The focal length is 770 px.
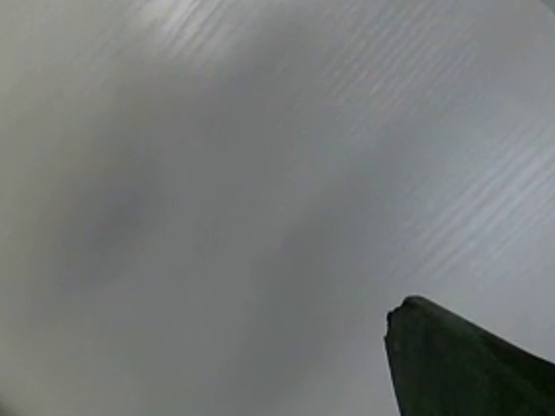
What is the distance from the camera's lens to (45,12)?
11.40 inches

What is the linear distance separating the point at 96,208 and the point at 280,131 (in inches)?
3.18

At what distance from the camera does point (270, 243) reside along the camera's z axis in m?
0.318

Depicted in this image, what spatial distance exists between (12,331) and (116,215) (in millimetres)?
70

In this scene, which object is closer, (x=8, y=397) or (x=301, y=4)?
(x=301, y=4)

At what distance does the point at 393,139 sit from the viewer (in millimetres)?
310

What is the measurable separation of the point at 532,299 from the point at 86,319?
18.5cm

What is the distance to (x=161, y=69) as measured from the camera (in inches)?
11.72

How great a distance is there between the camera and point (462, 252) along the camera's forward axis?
32.4 cm

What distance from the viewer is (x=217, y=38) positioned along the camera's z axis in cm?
29.6

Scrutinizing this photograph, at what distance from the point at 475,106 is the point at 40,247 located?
18.4 cm

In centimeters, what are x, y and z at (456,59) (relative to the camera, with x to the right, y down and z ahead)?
(6.7, -5.7, 30.4)

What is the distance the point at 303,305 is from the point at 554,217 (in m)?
0.105

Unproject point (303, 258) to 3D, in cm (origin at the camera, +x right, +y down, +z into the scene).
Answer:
(1.0, 2.1, 32.0)

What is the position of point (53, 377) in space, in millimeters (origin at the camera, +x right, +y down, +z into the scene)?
(-98, 75, 328)

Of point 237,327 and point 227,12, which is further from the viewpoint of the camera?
point 237,327

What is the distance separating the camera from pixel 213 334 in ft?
1.072

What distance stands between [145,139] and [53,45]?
0.052 m

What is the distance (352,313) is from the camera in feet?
1.075

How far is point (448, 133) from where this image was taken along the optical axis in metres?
0.311
